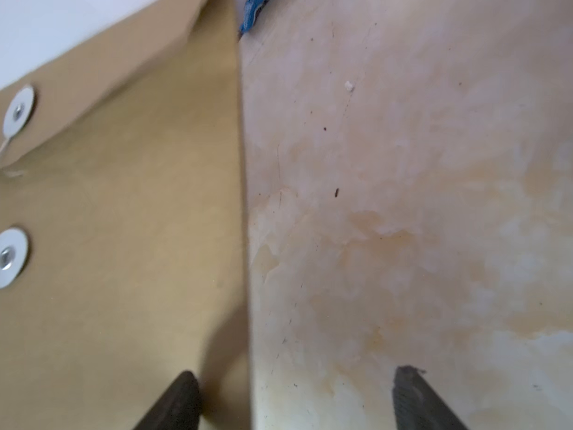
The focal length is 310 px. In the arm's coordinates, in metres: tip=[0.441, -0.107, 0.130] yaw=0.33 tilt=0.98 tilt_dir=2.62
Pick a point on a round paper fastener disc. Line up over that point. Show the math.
Round paper fastener disc: pixel (7, 251)
Going straight down, the gripper lands at: (437, 338)
Offset right in the picture ≈ -0.120 m
Offset up in the picture ≈ 0.040 m
Picture right, in the arm's axes = (cos(yaw), sin(yaw)) = (cos(0.33), sin(0.33)) = (0.946, 0.324)
Picture up, in the arm's axes = (-sin(yaw), cos(yaw)) = (-0.324, 0.946)
Move = offset right × picture right + offset up × picture up = -0.120 × (0.946, 0.324) + 0.040 × (-0.324, 0.946) = (-0.126, -0.001) m
New position = tip + move = (0.441, -0.107) + (-0.126, -0.001) = (0.315, -0.108) m
Distance to move = √((-0.126)² + (-0.001)²) = 0.126 m
Lined up before the move (within 0.02 m)? 0.126 ≥ 0.02, so no
